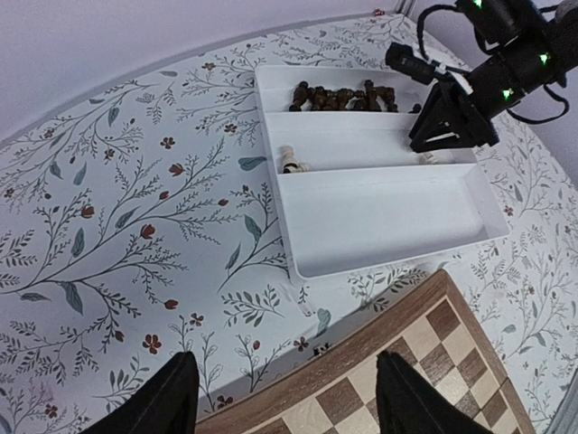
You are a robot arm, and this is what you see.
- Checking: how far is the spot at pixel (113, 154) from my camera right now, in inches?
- 12.1 inches
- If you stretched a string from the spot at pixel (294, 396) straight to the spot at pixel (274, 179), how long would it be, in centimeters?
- 19.4 centimeters
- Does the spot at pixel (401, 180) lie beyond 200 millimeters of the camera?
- yep
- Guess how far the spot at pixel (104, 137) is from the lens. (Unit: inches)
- 12.4 inches
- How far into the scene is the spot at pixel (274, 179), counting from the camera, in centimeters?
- 29.5 centimeters
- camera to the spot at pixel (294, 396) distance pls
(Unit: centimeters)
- 20.8 centimeters
